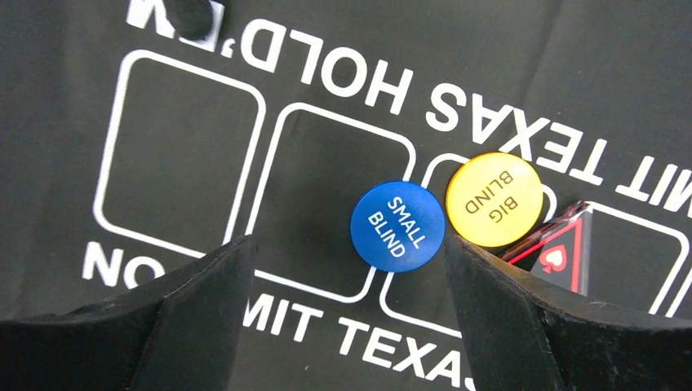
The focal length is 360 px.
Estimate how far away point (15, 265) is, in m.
0.190
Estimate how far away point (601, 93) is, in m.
0.173
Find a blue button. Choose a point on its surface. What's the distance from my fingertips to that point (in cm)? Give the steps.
Where the fingertips would meet: pixel (348, 263), depth ≈ 14.8 cm
Blue button: pixel (397, 217), depth ≈ 17.9 cm
Ahead = object depth - fingertip depth = 17.9 - 14.8 = 3.1 cm
Right of the fingertips ≈ 2.5 cm
Down from the fingertips ≈ -1.7 cm
Straight-line distance = √(ahead² + right² + down²) = √(3.1² + 2.5² + (-1.7)²) = 4.3 cm
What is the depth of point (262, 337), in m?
0.199
